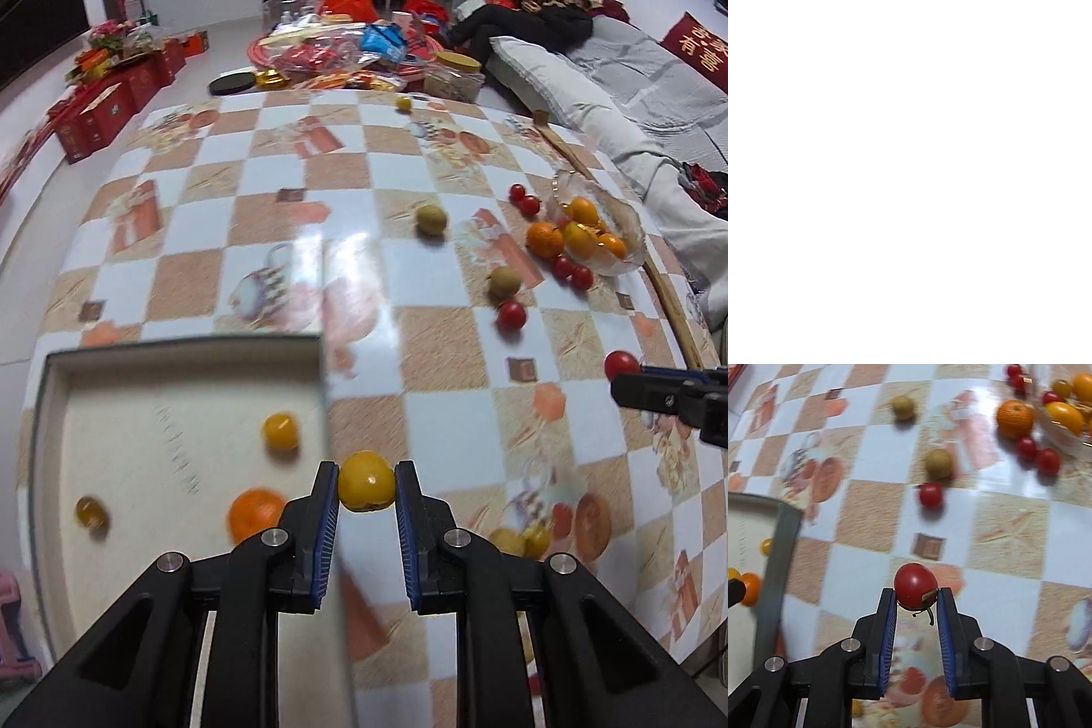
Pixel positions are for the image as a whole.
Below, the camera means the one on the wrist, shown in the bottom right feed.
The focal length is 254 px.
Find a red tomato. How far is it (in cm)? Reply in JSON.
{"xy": [914, 584], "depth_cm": 11.2}
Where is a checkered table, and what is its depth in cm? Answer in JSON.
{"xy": [1016, 519], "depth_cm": 19.4}
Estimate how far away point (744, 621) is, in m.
0.253
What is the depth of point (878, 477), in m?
0.241
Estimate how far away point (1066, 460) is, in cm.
19.0
